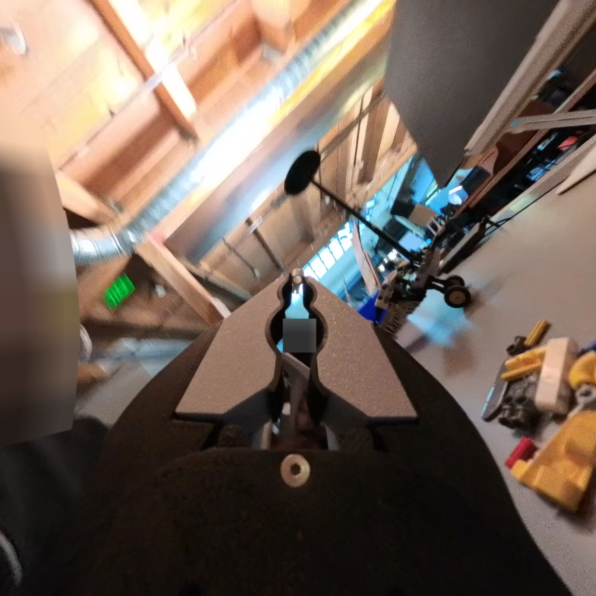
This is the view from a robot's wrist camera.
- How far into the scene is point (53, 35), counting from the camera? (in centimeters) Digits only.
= 162.2
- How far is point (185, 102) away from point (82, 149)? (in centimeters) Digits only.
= 92.7
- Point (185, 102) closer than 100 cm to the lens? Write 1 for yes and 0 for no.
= 0
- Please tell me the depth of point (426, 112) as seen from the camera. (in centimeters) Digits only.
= 47.3
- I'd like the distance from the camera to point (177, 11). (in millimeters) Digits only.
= 2004
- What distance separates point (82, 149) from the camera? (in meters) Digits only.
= 2.046
